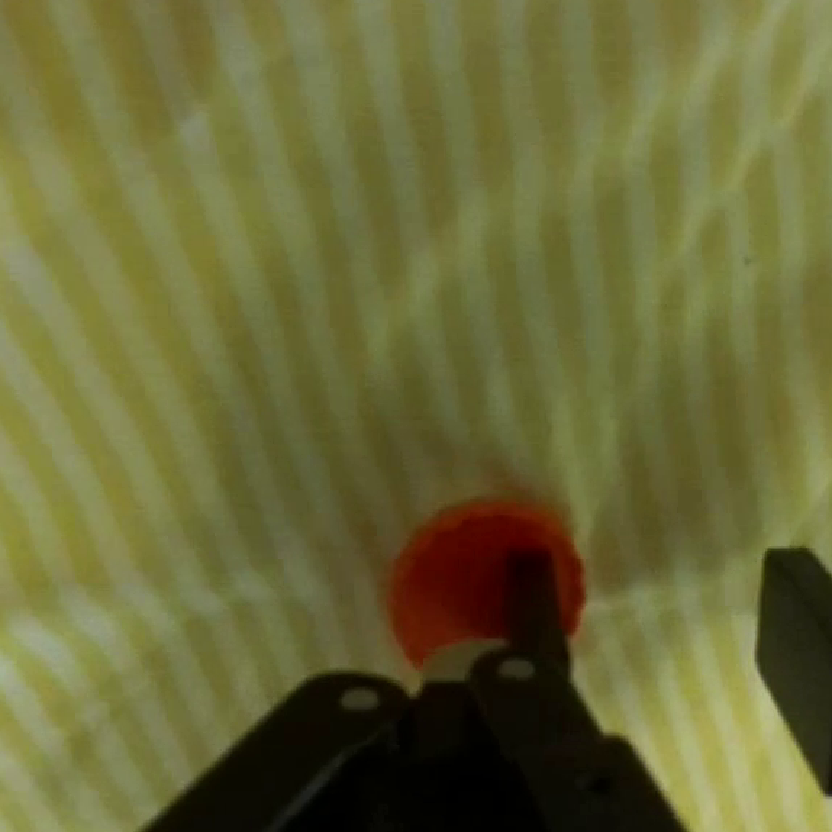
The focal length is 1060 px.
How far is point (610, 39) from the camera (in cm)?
13.3
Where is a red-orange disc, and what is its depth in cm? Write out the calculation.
Position in the image: (445, 579)
Edges: (387, 597), (577, 555)
Size in the image = √((577 − 387)² + (597 − 555)²) = 195 px
True size ≈ 3.0 cm
Distance from the camera = focal length × true size / size in the image = 1060 × 3.0 / 195 = 16.3 cm
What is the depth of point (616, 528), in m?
0.169
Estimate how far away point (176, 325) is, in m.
0.141
